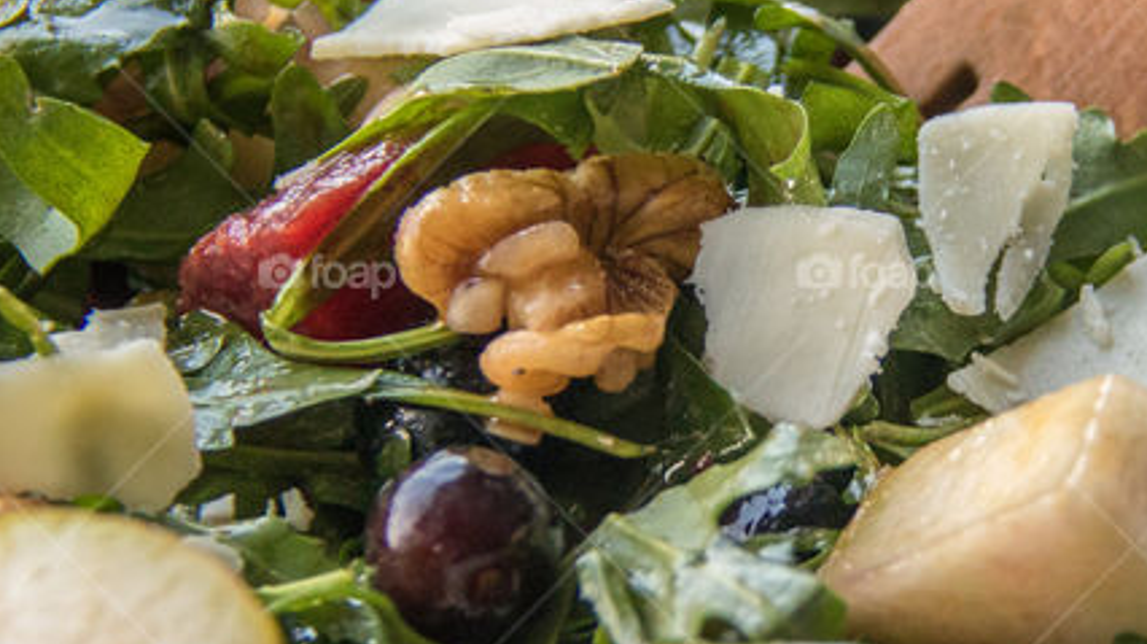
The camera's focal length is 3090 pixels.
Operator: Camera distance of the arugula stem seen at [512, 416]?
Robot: The camera sees the arugula stem seen at [512, 416] at a depth of 25.0 cm.
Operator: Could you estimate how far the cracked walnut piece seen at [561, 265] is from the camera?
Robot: Seen from the camera, the cracked walnut piece seen at [561, 265] lies at a depth of 25.7 cm.
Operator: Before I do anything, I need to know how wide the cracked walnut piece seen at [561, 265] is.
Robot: The cracked walnut piece seen at [561, 265] is approximately 1.9 cm in width.
